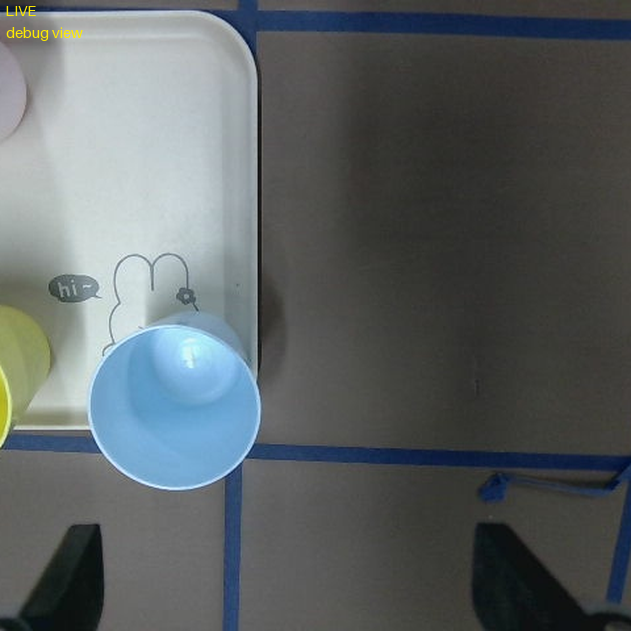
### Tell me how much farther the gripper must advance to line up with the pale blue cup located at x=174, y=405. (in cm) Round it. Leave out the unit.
18

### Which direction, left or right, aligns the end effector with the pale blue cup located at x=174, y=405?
left

